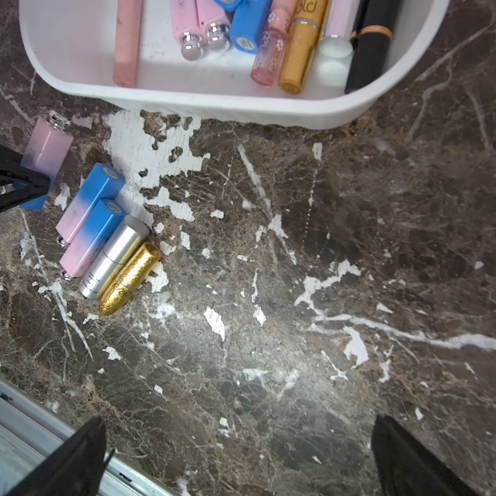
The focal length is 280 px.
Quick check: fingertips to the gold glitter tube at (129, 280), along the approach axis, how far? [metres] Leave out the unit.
0.132
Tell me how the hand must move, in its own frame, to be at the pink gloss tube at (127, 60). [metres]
left by 0.090 / up by 0.113 / forward by 0.192
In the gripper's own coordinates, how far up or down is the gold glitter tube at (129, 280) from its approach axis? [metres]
down by 0.037
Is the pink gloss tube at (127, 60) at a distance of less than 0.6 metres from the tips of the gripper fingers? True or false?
True
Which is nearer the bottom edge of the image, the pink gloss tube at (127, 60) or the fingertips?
The fingertips
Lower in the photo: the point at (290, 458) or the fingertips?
The point at (290, 458)
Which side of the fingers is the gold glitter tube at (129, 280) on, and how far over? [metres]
left by 0.092
